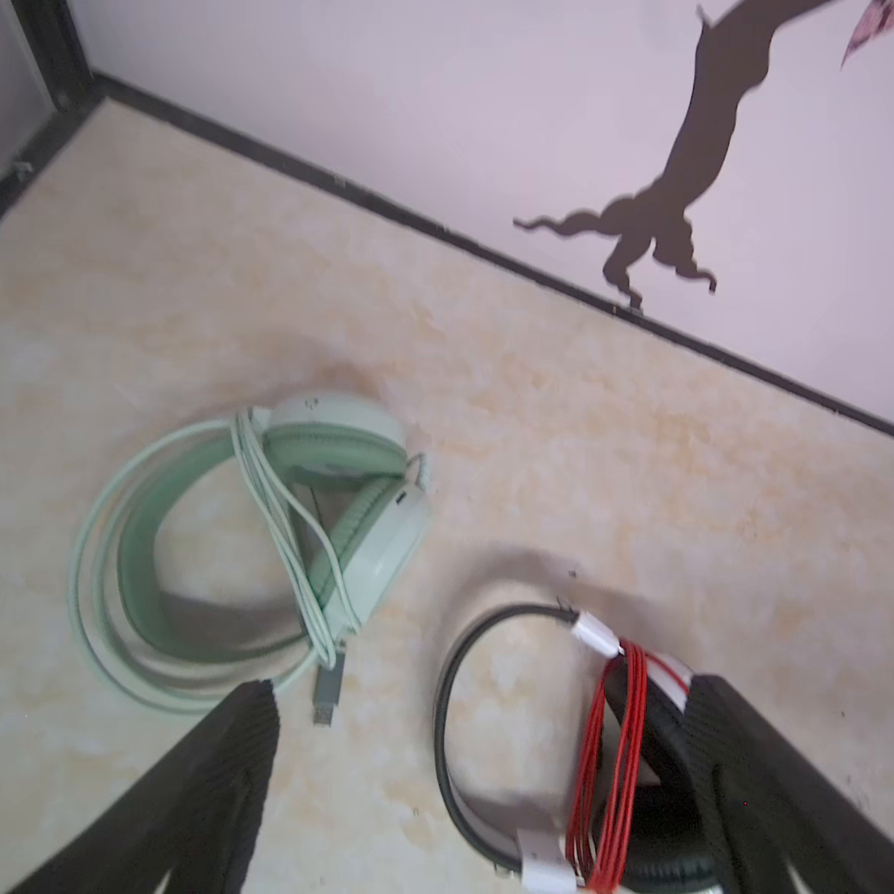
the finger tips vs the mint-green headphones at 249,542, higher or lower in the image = lower
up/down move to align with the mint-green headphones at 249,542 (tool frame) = down 153 millimetres
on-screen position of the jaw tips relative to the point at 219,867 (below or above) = above
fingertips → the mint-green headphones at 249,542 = 327 millimetres
